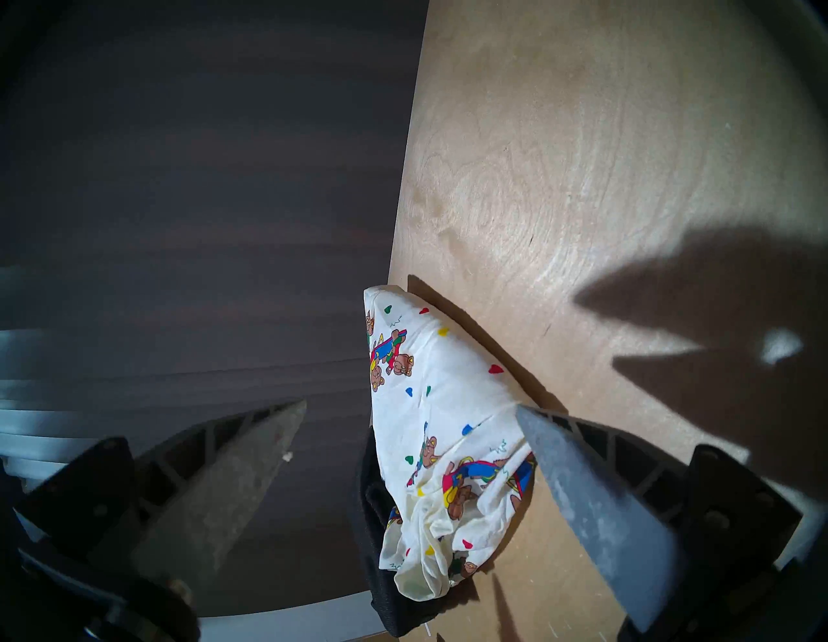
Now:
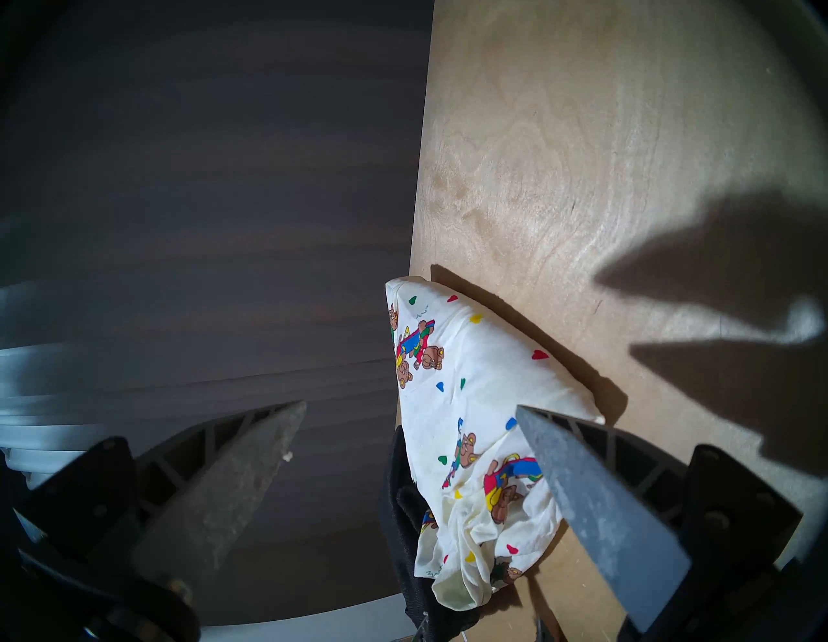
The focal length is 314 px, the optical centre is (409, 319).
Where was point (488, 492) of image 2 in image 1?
[445, 491]
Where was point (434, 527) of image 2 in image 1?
[399, 523]
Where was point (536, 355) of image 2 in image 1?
[493, 369]
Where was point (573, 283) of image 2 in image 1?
[528, 308]
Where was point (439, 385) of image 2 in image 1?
[408, 390]
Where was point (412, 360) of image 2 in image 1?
[384, 366]
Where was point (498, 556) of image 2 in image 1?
[456, 551]
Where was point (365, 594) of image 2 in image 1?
[335, 591]
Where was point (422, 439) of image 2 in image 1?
[391, 440]
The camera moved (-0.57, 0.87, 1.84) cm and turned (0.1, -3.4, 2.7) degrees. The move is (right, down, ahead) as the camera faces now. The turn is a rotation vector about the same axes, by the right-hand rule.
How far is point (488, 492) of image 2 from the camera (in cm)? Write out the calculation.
Match in image 1: (445, 491)
Lens distortion: small
With the camera's turn undone = (445, 491) rotated by (-0.1, 3.4, -2.7) degrees = (472, 491)
Disparity in x = 472 - 488 = -16 px
Pixels from centre = 472 - 409 = 63 px
Depth = (focal length * move right - pixels from centre * move ahead) / disparity = (314 * (-0.57) - 63 * 1.84) / (-16) = (-178.98 - 115.92) / (-16) = -294.9 / (-16) = 18.4 cm
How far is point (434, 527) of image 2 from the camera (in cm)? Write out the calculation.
Match in image 1: (399, 523)
Lens distortion: too large to triangulate
Depth ≈ 27.5 cm
